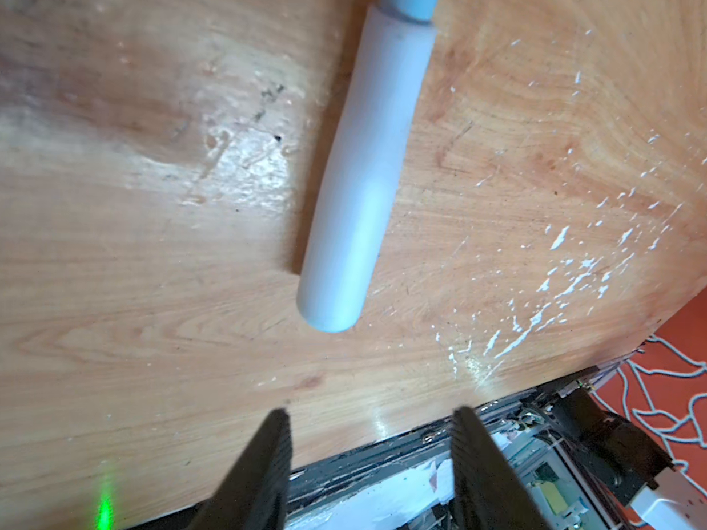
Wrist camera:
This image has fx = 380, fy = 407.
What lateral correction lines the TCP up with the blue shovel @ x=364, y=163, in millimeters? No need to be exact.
1 mm left
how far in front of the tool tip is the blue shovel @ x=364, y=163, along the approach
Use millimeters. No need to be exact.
38 mm
